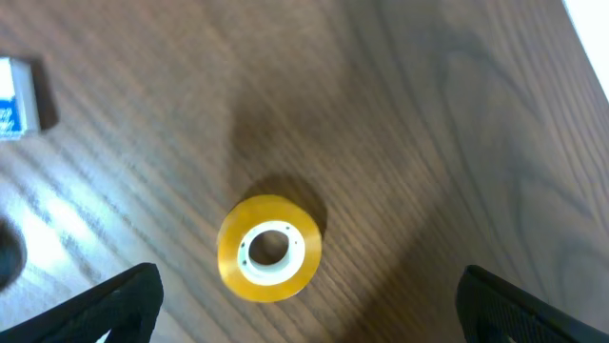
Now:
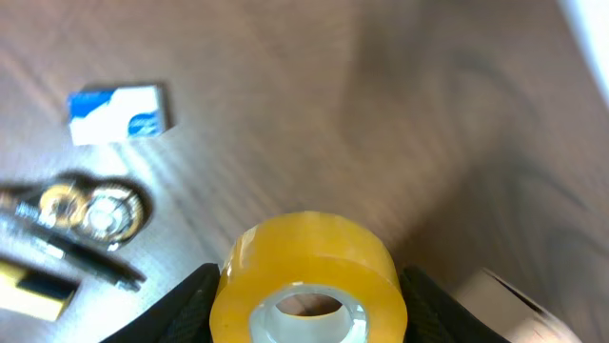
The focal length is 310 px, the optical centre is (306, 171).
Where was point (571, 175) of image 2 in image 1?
[573, 178]
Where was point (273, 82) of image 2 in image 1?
[208, 62]
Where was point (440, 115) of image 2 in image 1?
[427, 108]
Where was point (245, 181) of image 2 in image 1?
[172, 204]
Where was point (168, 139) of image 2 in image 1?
[46, 145]
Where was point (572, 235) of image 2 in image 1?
[580, 250]
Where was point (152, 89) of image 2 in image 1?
[8, 61]
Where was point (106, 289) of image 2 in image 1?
out of view
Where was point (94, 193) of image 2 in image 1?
out of view
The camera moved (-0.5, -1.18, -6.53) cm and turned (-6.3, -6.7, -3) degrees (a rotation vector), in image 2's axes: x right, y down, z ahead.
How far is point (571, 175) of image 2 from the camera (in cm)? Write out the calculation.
Same point in image 1: (573, 178)
Lens distortion: small
Corrected for the turn = (573, 178) rotated by (6.3, 6.7, 3) degrees = (644, 159)
Shift in x = 644 - 571 = 73 px
Pixels from centre = 644 - 306 = 338 px
Depth = (focal length × move right - pixels from centre × move ahead) / shift = (310 × (-0.5) - 338 × (-6.53)) / 73 = (-155 - (-2207.14)) / 73 = 2052.14 / 73 = 28.1 cm
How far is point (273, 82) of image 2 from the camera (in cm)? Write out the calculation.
Same point in image 1: (208, 62)
Lens distortion: small
Corrected for the turn = (208, 62) rotated by (6.3, 6.7, 3) degrees = (250, 22)
Shift in y = 22 - 82 = -60 px
Pixels from centre = 22 - 171 = -149 px
Depth = (focal length × move down - pixels from centre × move ahead) / shift = (310 × (-1.18) - (-149) × (-6.53)) / (-60) = (-365.8 - 972.97) / (-60) = -1338.77 / (-60) = 22.3 cm
